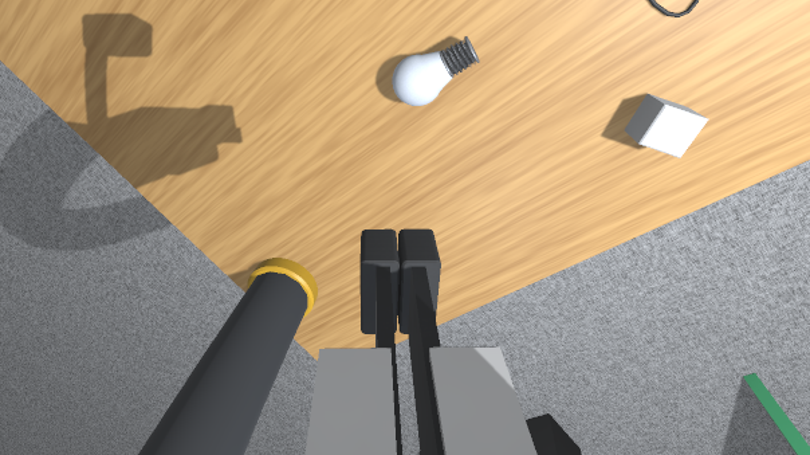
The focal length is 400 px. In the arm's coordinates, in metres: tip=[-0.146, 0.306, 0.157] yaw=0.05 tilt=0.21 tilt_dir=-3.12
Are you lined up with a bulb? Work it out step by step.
Bulb: at (431, 73)
Spot straight below the gripper: (439, 78)
Gap right in the image ≈ -0.008 m
Gap up in the image ≈ 0.004 m
Image right, in the arm's axes = (cos(yaw), sin(yaw)) = (cos(0.05), sin(0.05)) = (0.999, 0.050)
Image up, in the arm's axes = (-sin(yaw), cos(yaw)) = (-0.050, 0.999)
Move = gap right × image right + gap up × image up = -0.008 × (0.999, 0.050) + 0.004 × (-0.050, 0.999) = (-0.008, 0.004) m
New position = tip + move = (-0.146, 0.306) + (-0.008, 0.004) = (-0.154, 0.310) m
Length of the move = √((-0.008)² + 0.004²) = 0.009 m
Lined up (within 0.02 m)? 0.009 < 0.02, so yes
